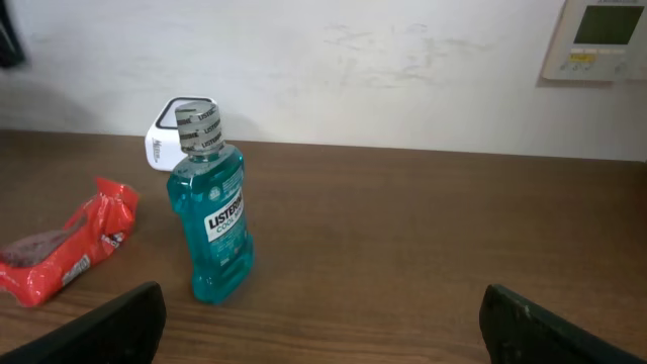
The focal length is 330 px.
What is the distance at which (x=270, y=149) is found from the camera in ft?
2.017

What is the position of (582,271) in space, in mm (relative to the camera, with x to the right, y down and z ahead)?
(283, 98, 350)

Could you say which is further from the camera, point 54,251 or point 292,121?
point 292,121

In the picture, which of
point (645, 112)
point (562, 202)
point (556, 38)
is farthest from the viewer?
point (645, 112)

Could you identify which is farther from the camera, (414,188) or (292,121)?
(292,121)

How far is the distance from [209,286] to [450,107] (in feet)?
1.643

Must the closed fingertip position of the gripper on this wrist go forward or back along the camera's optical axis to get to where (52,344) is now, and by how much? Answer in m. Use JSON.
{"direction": "back", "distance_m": 0.035}

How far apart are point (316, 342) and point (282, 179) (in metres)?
0.284

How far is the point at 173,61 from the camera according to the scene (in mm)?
586

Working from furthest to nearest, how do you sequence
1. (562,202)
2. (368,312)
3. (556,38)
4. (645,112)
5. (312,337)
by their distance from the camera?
(645,112) → (556,38) → (562,202) → (368,312) → (312,337)

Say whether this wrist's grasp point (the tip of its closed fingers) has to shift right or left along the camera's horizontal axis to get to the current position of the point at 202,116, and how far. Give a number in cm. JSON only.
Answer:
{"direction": "left", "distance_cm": 8.5}

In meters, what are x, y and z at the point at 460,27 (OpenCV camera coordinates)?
(0.225, -0.247, 0.524)

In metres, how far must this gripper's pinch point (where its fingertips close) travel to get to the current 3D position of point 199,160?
0.188

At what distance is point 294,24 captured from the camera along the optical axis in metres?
0.543

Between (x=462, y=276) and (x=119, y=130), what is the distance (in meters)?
0.671

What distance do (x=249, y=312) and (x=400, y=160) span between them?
0.388 m

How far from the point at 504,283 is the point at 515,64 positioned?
0.393 m

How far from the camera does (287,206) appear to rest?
0.446 meters

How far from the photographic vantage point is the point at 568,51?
519 millimetres

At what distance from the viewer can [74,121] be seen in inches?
25.86

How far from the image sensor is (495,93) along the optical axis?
1.869 feet

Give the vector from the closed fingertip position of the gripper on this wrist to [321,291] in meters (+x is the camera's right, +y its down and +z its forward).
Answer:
(0.002, 0.072, 0.221)

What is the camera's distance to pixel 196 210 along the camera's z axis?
0.249 m

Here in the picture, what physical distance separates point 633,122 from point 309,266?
640mm

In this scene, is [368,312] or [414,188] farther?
[414,188]

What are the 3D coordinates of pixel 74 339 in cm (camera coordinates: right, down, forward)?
(-4.7, 3.0, 6.2)

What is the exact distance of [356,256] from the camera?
361mm
